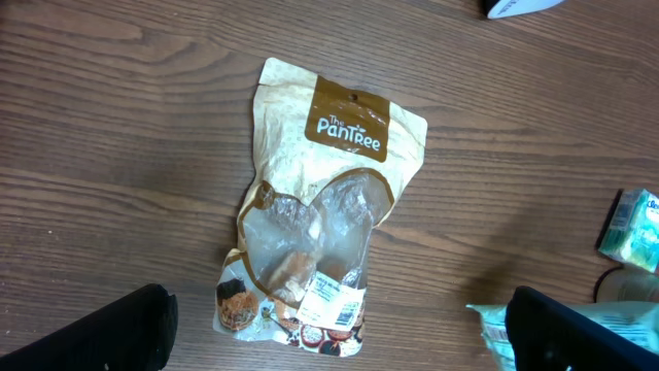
Centring the green packet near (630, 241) horizontally in the photo means moving it to the left.
The side of the image the white barcode sticker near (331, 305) must move toward to reach the green packet is the right.
Horizontally in the image, the green packet is, relative to the tan pouch, to the right.
The vertical direction in the picture that takes the green packet to the white barcode sticker is down.
For the green packet versus the tan pouch in the camera frame, the vertical direction is down.
